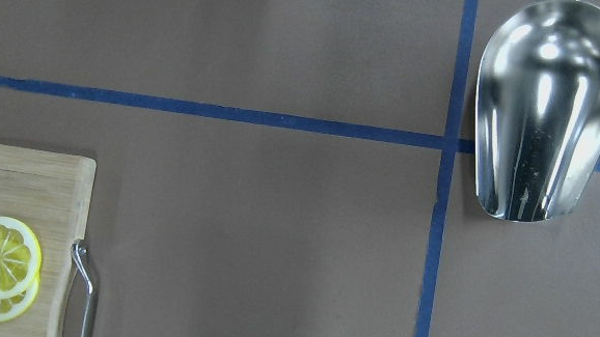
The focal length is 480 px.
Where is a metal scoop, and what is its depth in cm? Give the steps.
Location: (556, 64)
Opposite edges: (502, 218), (579, 1)
Size in pixels = √((579 − 502)² + (218 − 1)²) = 230 px
True size ≈ 14.4 cm
Depth = focal length × true size / size in pixels = 480 × 14.4 / 230 = 30.1 cm
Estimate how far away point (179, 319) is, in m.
0.351
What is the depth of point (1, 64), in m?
0.363
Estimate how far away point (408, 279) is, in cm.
34.5
